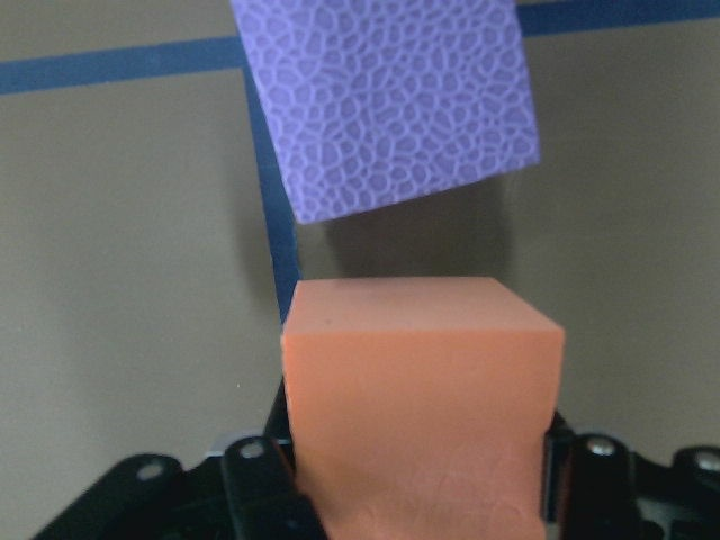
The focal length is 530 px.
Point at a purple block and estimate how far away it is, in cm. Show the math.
Location: (396, 100)
Edge pixels: (264, 113), (523, 54)
Span in pixels = sqrt((523 - 264)^2 + (113 - 54)^2) = 266 px
Physical span ≈ 5.8 cm
Distance from the camera = focal length * physical span / span in pixels = 530 * 5.8 / 266 = 11.6 cm
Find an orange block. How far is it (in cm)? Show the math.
Location: (423, 379)
Edge pixels: (289, 408), (554, 408)
Span in pixels = 554 - 289 = 265 px
Physical span ≈ 5.8 cm
Distance from the camera = focal length * physical span / span in pixels = 530 * 5.8 / 265 = 11.6 cm
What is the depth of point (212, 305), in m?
0.194
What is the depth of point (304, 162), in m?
0.118
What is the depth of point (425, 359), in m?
0.114
